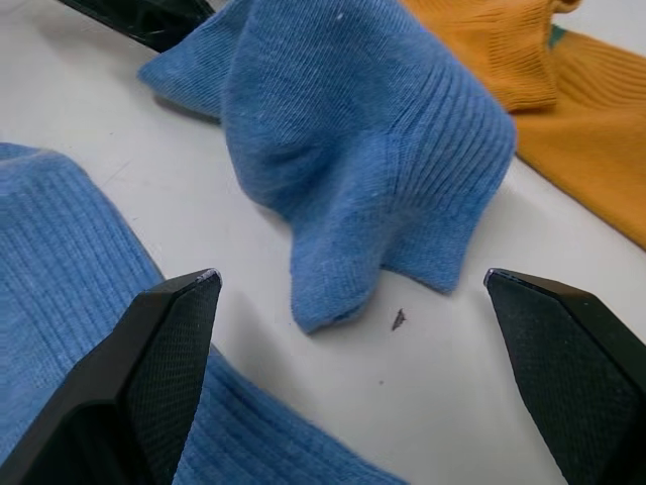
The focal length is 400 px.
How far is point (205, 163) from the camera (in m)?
0.147
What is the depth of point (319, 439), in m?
0.099
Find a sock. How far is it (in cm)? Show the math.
Pixel: (364, 135)
Opposite edges: (238, 178), (497, 104)
Apparent size = sqrt((497 - 238)^2 + (178 - 104)^2) = 269 px
True size: about 8.0 cm
Distance from the camera = focal length * true size / apparent size = 400 * 8.0 / 269 = 11.9 cm
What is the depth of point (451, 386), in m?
0.106
